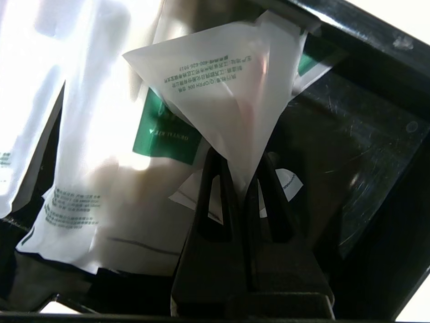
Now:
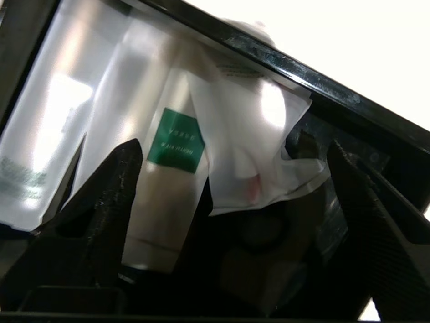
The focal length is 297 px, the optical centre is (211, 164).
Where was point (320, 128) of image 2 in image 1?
[344, 92]
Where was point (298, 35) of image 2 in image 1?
out of view
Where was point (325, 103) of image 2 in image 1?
[363, 55]
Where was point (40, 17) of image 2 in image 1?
out of view
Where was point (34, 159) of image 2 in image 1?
out of view
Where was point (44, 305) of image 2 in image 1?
on the gripper
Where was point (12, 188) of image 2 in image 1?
out of view
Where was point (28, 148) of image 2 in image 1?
out of view
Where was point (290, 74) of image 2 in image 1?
[313, 11]
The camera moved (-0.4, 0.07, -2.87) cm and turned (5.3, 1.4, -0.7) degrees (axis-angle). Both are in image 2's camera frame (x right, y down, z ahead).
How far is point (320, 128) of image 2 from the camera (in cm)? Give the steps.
Match in image 1: (344, 92)
Lens distortion: small
Corrected for the turn = (344, 92) rotated by (-5.3, -1.4, 0.7) degrees = (334, 123)
Parallax in x = 334 - 320 = 14 px
Pixels from centre = 334 - 211 = 123 px
Depth = (focal length × move right - pixels from centre × move ahead) / parallax = (297 × (-0.4) - 123 × (-2.87)) / 14 = (-118.8 - (-353.01)) / 14 = 234.21 / 14 = 16.7 cm
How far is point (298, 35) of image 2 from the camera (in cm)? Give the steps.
Match in image 1: out of view, so can't triangulate
Depth by eye ≈ 14.1 cm
